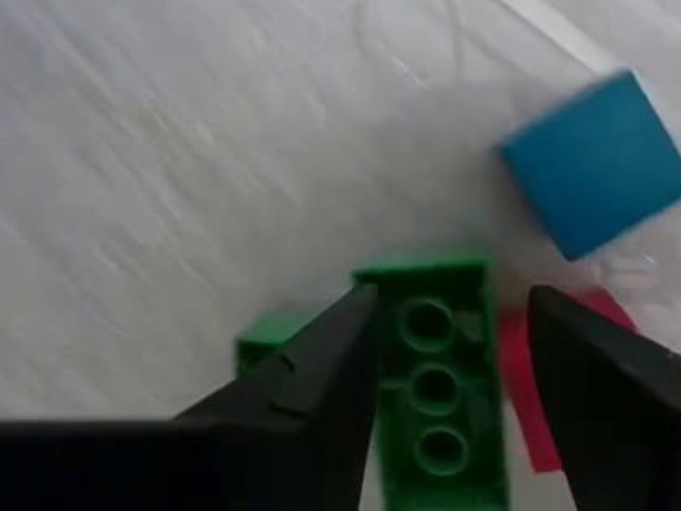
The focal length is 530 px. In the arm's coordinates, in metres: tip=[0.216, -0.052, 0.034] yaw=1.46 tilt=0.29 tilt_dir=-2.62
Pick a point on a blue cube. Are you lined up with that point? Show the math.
Blue cube: at (599, 166)
Where the gripper would land: (461, 291)
Offset right in the image: about 0.028 m
Offset up in the image: about 0.029 m
Image right, in the arm's axes = (cos(yaw), sin(yaw)) = (cos(1.46), sin(1.46)) = (0.111, 0.994)
Image up, in the arm's axes = (-sin(yaw), cos(yaw)) = (-0.994, 0.111)
Move = offset right * image right + offset up * image up = 0.028 * (0.111, 0.994) + 0.029 * (-0.994, 0.111) = (-0.026, 0.031) m
Target = tip + move = (0.216, -0.052) + (-0.026, 0.031) = (0.190, -0.021) m
Distance to move = sqrt((-0.026)^2 + 0.031^2) = 0.040 m
Lined up (within 0.02 m)? 0.040 >= 0.02, so no
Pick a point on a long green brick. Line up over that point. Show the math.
Long green brick: at (436, 398)
Where the gripper would land: (461, 291)
Offset right in the image: about -0.006 m
Offset up in the image: about -0.027 m
Image right, in the arm's axes = (cos(yaw), sin(yaw)) = (cos(1.46), sin(1.46)) = (0.111, 0.994)
Image up, in the arm's axes = (-sin(yaw), cos(yaw)) = (-0.994, 0.111)
Move = offset right * image right + offset up * image up = -0.006 * (0.111, 0.994) + (-0.027) * (-0.994, 0.111) = (0.026, -0.009) m
Target = tip + move = (0.216, -0.052) + (0.026, -0.009) = (0.242, -0.061) m
Distance to move = sqrt(0.026^2 + (-0.009)^2) = 0.028 m
Already lined up (within 0.02 m)? 0.028 >= 0.02, so no
